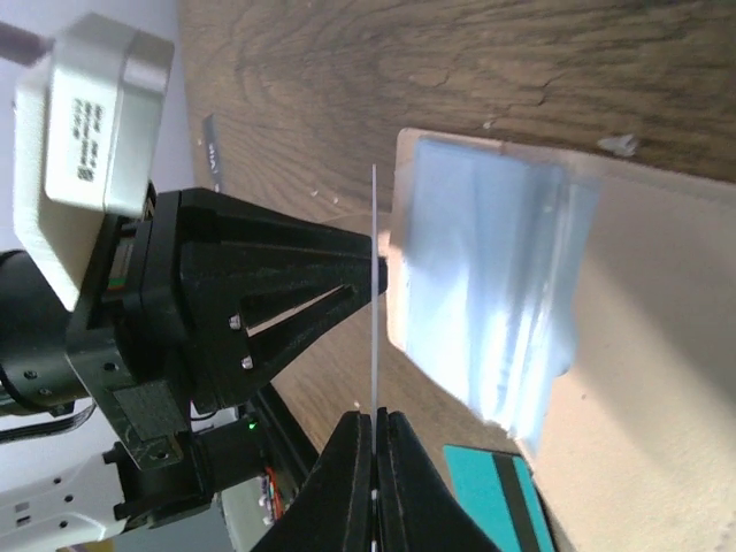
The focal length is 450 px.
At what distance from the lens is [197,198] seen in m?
0.169

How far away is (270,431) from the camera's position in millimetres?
451

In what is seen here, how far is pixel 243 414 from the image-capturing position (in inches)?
20.66

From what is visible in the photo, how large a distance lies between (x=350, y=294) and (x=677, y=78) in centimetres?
12.2

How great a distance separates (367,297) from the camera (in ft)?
0.599

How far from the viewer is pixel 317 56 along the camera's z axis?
24.8 centimetres

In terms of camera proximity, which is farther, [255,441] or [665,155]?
[255,441]

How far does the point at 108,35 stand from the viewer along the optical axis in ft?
0.367

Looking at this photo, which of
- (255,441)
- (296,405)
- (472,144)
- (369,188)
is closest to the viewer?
(472,144)

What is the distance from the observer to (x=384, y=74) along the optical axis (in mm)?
200

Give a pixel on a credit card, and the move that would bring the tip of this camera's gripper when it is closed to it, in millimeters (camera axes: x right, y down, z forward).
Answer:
(481, 492), offset (49, 60, 99)

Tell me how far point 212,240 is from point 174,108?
0.501 m

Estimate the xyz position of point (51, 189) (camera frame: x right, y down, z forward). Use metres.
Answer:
(-0.082, -0.023, 0.116)

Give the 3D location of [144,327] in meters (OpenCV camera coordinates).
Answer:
(-0.064, 0.015, 0.130)

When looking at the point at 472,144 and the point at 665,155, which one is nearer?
the point at 665,155

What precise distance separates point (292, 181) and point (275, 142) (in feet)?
0.122

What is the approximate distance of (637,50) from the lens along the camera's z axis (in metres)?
0.111

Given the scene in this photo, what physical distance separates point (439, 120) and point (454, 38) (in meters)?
0.029
